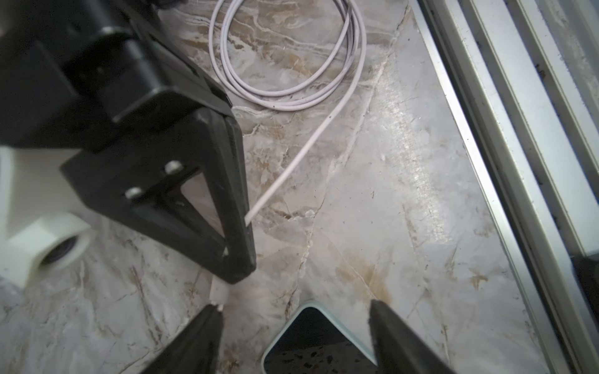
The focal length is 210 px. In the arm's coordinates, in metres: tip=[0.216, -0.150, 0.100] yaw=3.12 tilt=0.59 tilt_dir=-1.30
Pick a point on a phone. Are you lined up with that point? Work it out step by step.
Phone: at (314, 346)
Going straight down, the gripper lands at: (316, 266)
Error right in the image ~ -0.002 m
Error up in the image ~ -0.058 m
Image right, in the arm's axes = (cos(yaw), sin(yaw)) = (cos(3.12), sin(3.12)) = (-1.000, 0.022)
Image up, in the arm's axes = (-sin(yaw), cos(yaw)) = (-0.022, -1.000)
Move = error right * image right + error up * image up = -0.002 * (-1.000, 0.022) + (-0.058) * (-0.022, -1.000) = (0.003, 0.058) m
Target = tip + move = (0.216, -0.150) + (0.003, 0.058) = (0.219, -0.092) m
Distance to move = sqrt(0.003**2 + 0.058**2) = 0.058 m
Lined up (within 0.02 m)? 0.058 >= 0.02, so no
